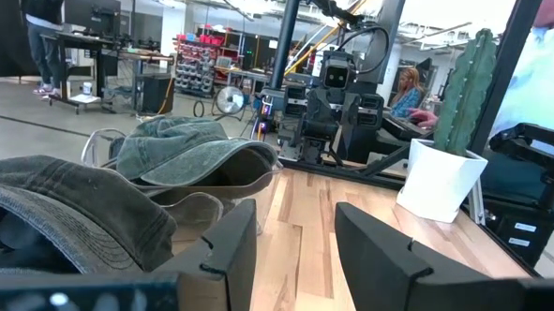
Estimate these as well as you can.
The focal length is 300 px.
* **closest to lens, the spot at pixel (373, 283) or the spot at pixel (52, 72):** spot at pixel (373, 283)
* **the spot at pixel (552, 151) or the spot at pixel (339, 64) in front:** spot at pixel (339, 64)
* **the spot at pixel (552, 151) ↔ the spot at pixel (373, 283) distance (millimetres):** 874
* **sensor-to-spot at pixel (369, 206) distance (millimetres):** 603
